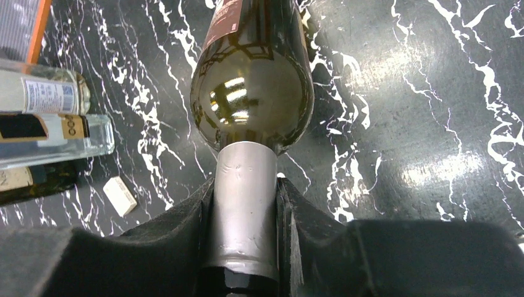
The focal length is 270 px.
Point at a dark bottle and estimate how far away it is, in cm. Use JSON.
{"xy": [251, 86], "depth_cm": 12.8}
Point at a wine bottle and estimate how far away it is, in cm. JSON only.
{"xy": [35, 182], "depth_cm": 41.8}
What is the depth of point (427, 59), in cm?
24.6
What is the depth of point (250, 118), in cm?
12.8
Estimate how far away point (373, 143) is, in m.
0.274
